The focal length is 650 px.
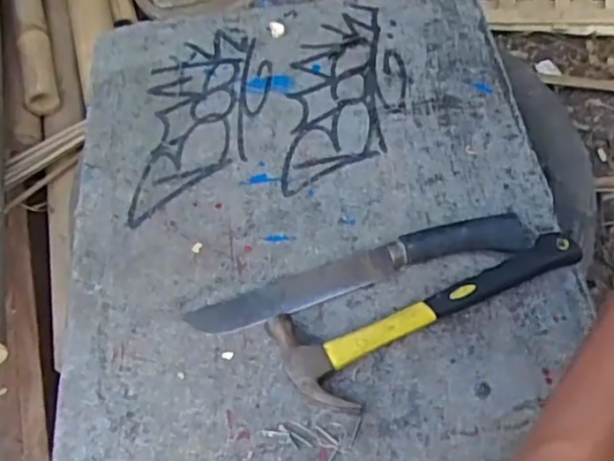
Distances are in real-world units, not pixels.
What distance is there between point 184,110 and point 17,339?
367 mm

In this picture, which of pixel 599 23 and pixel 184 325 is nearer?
pixel 184 325

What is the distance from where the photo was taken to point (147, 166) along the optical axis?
648 millimetres

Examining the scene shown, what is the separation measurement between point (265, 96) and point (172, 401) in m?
0.328

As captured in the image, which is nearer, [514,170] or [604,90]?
[514,170]

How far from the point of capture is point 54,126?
0.967m

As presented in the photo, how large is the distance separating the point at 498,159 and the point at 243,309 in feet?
0.936

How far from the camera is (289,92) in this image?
2.274ft

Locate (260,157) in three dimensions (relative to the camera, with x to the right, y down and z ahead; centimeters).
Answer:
(-4.6, -7.2, 64.9)

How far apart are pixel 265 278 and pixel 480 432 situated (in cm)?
21.7

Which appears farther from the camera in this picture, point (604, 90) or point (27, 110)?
point (604, 90)

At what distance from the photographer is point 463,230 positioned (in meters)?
0.567

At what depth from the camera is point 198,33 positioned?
0.745 meters

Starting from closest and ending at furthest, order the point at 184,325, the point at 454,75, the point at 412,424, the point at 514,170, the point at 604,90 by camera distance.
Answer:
the point at 412,424, the point at 184,325, the point at 514,170, the point at 454,75, the point at 604,90

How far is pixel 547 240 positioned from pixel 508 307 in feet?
0.233

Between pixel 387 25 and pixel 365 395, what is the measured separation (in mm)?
424

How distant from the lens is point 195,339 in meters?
0.551

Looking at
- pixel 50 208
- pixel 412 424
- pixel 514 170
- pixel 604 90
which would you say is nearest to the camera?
pixel 412 424

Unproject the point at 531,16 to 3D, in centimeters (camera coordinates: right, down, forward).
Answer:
(37.6, -35.8, 109.2)

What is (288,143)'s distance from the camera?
652 mm

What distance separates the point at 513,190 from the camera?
61.0 centimetres

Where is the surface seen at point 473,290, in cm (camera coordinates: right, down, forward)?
(13.8, 5.0, 54.2)

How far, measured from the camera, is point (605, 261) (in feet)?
2.903
